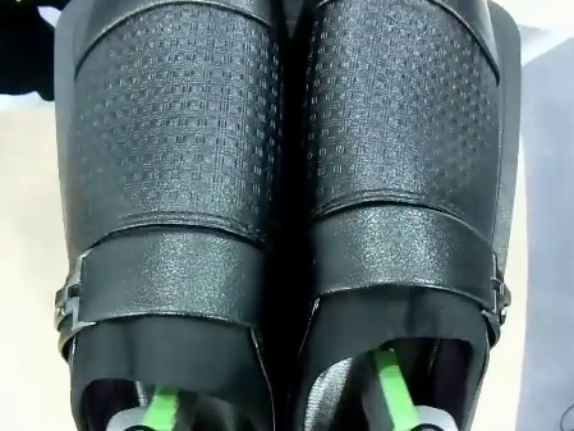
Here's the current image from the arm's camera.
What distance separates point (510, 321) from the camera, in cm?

Looks like 30.5 centimetres.

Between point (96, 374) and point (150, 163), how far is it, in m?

Estimated: 0.054 metres.

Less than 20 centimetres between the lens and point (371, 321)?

yes

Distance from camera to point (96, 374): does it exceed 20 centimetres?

no

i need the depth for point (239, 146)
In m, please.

The camera is 0.117 metres from point (239, 146).

